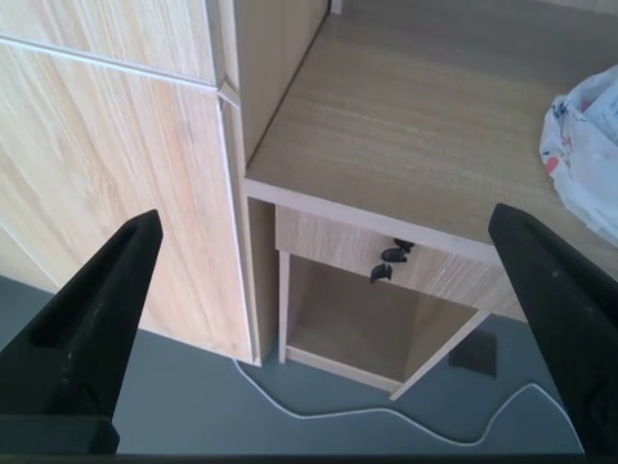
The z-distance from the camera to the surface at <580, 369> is 9.1 cm.
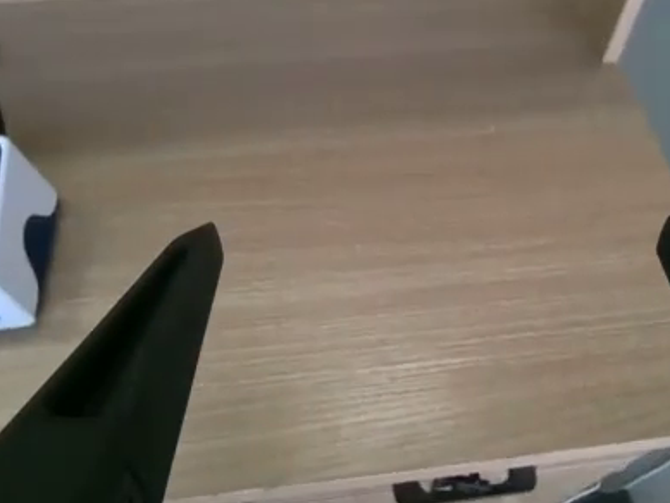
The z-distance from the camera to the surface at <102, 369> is 8.5 cm.
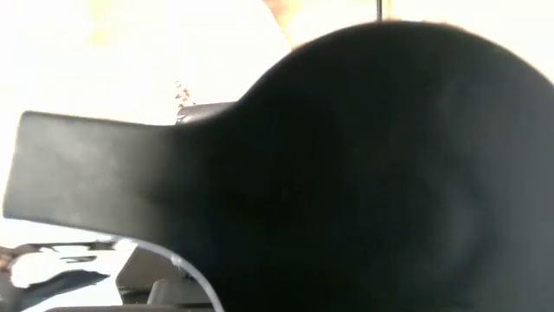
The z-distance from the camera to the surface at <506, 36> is 22.2 cm.
